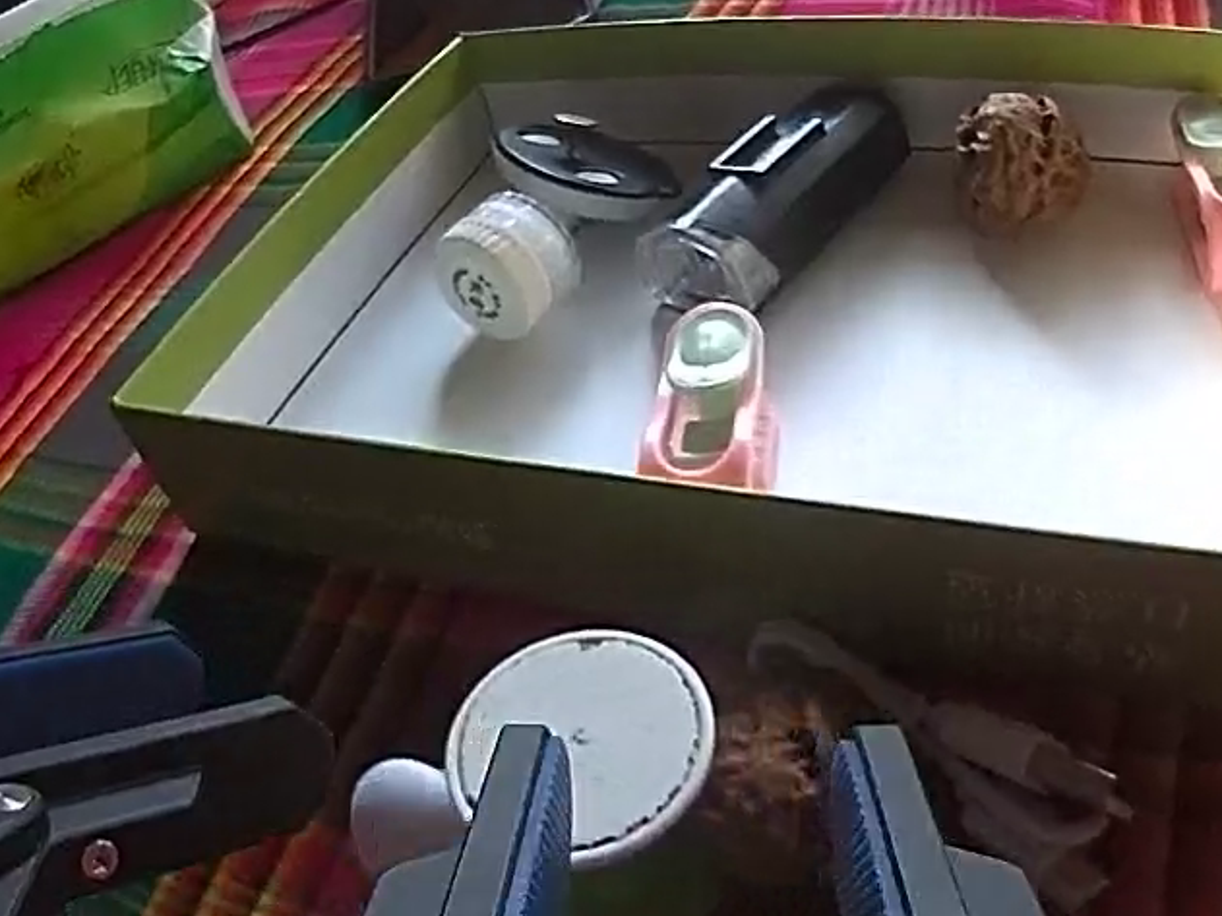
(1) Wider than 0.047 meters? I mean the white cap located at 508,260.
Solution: No.
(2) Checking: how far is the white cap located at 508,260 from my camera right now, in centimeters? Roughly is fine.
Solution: 23 centimeters.
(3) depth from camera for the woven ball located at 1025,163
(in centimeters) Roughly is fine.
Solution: 22 centimeters.
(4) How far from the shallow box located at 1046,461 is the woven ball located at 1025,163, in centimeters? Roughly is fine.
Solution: 6 centimeters.
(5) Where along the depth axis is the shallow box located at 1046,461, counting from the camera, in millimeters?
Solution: 199 millimeters.
